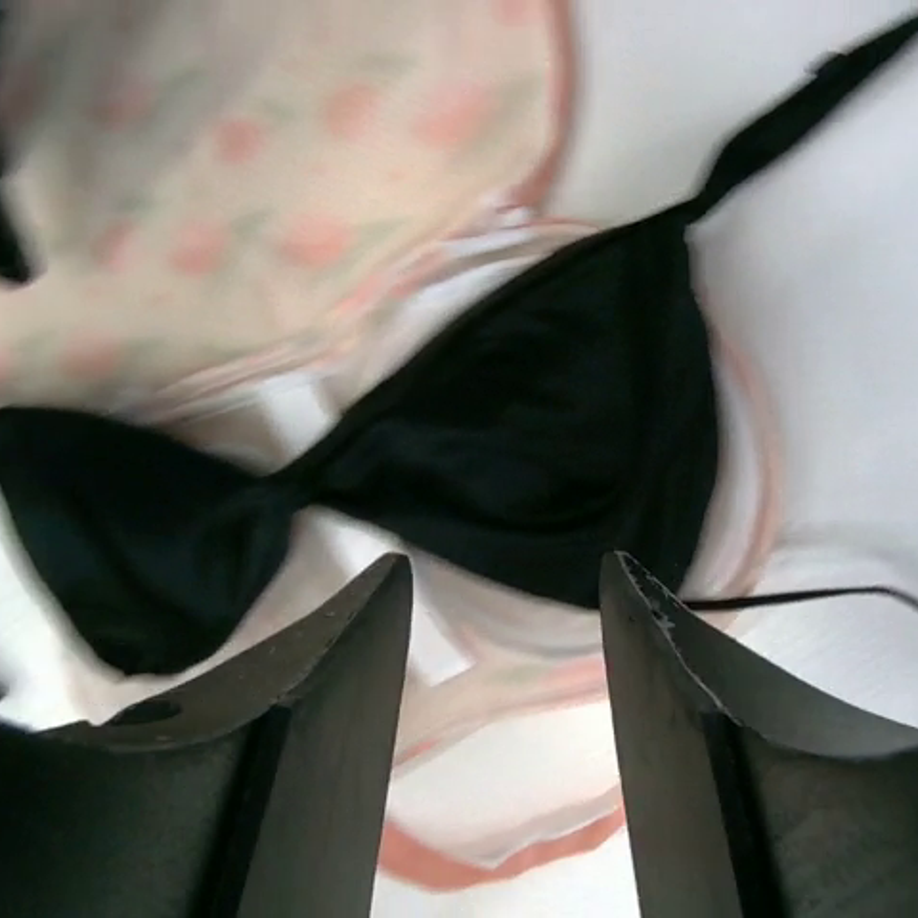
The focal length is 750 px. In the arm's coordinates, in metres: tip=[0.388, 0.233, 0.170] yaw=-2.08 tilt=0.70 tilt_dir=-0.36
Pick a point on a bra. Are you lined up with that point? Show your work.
Bra: at (542, 440)
Spot straight below the gripper: (545, 473)
Offset right in the image ≈ -0.002 m
Offset up in the image ≈ 0.012 m
Image right, in the arm's axes = (cos(yaw), sin(yaw)) = (cos(-2.08), sin(-2.08)) = (-0.487, -0.873)
Image up, in the arm's axes = (-sin(yaw), cos(yaw)) = (0.873, -0.487)
Move = offset right · image right + offset up · image up = -0.002 · (-0.487, -0.873) + 0.012 · (0.873, -0.487) = (0.011, -0.004) m
Target = tip + move = (0.388, 0.233) + (0.011, -0.004) = (0.399, 0.229) m
Distance to move = √(0.011² + (-0.004)²) = 0.012 m
Lined up (within 0.02 m)? 0.012 < 0.02, so yes
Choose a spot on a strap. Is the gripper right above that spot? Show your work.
Strap: at (796, 115)
Spot straight below the gripper: (545, 473)
Offset right in the image ≈ 0.080 m
Offset up in the image ≈ 0.119 m
Image right, in the arm's axes = (cos(yaw), sin(yaw)) = (cos(-2.08), sin(-2.08)) = (-0.487, -0.873)
Image up, in the arm's axes = (-sin(yaw), cos(yaw)) = (0.873, -0.487)
Move = offset right · image right + offset up · image up = 0.080 · (-0.487, -0.873) + 0.119 · (0.873, -0.487) = (0.065, -0.128) m
Target = tip + move = (0.388, 0.233) + (0.065, -0.128) = (0.453, 0.105) m
Distance to move = √(0.065² + (-0.128)²) = 0.144 m
Lined up (within 0.02 m)? 0.144 ≥ 0.02, so no
